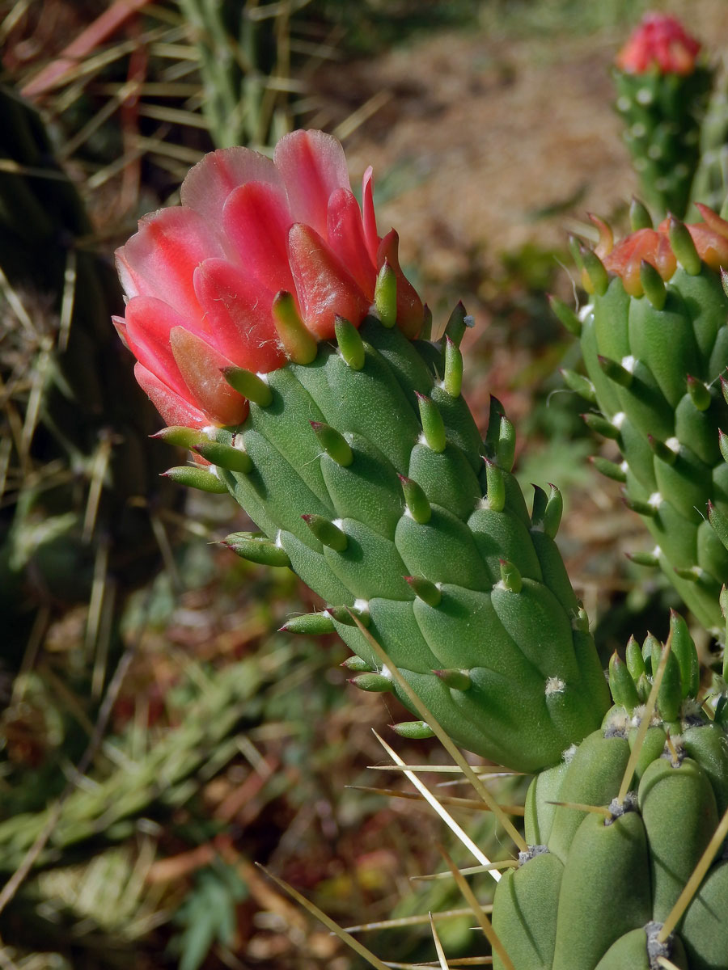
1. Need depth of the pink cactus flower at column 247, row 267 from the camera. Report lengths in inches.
Roughly 8.4 in.
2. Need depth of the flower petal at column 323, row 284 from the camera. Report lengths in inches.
Roughly 8.3 in.
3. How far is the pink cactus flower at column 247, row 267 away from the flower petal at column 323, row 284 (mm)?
approx 13 mm
